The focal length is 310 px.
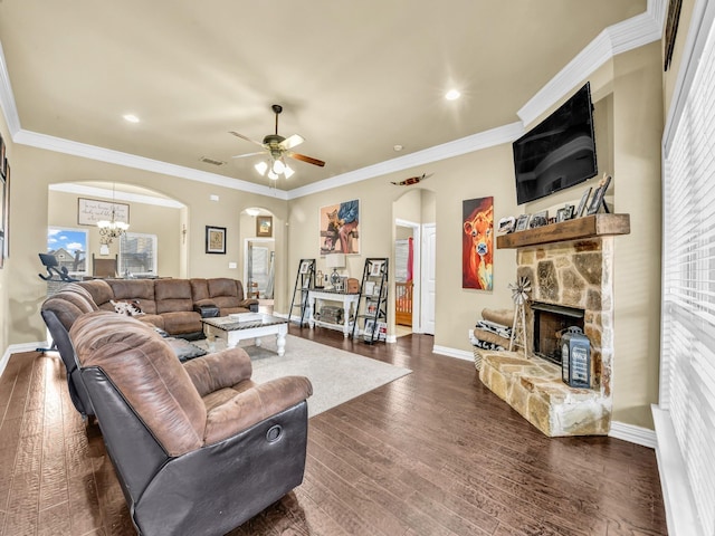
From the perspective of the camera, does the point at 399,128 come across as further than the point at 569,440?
Yes

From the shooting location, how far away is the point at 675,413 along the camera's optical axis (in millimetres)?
1863

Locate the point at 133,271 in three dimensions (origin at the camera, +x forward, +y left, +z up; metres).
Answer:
(8.09, 5.80, -0.10)

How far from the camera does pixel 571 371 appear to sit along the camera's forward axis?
2.40m

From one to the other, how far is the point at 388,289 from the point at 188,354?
3350 millimetres

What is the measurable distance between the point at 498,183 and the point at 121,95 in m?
4.39

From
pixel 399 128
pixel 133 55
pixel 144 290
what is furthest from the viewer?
pixel 144 290

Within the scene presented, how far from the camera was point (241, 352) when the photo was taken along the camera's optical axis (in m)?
2.28

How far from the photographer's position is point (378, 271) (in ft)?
17.8

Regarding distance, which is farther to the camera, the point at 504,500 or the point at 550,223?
the point at 550,223

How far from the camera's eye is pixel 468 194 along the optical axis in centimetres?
429

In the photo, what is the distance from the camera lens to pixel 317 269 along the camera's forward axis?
6.61 meters

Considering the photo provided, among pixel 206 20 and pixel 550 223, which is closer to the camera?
pixel 206 20

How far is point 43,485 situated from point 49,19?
10.3ft

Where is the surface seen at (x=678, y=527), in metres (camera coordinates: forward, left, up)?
(1.27, -1.30, -1.05)

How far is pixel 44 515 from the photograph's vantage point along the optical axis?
155 centimetres

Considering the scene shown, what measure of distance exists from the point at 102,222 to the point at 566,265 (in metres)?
8.55

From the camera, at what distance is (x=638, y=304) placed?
2229 mm

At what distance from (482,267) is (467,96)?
204 cm

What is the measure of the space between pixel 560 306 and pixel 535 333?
49 cm

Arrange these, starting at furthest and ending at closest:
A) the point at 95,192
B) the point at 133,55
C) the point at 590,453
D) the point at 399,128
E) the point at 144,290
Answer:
the point at 95,192 > the point at 144,290 > the point at 399,128 > the point at 133,55 > the point at 590,453

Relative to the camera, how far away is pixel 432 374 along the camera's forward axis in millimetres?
3660

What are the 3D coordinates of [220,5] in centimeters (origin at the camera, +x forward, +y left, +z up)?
(213, 93, 179)
